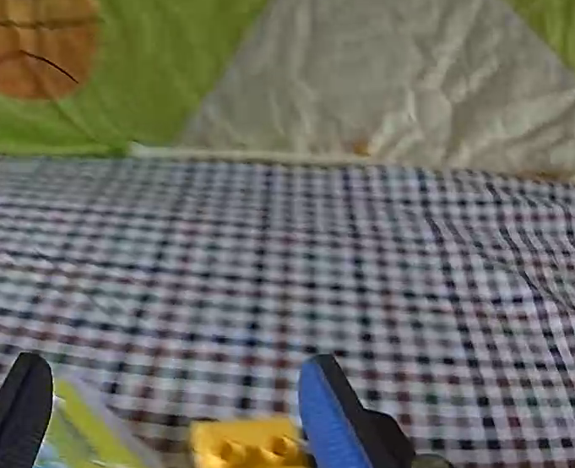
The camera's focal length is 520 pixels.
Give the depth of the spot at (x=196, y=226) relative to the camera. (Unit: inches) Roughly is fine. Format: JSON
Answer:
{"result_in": 12}
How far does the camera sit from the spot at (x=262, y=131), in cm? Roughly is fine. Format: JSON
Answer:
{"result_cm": 38}
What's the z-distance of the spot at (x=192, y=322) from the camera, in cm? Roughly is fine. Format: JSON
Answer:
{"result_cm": 24}
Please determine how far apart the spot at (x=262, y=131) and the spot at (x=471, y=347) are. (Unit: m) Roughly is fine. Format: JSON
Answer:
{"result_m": 0.22}
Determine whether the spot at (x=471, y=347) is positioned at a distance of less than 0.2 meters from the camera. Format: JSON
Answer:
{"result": false}
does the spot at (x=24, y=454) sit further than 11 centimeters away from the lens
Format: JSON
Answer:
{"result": false}
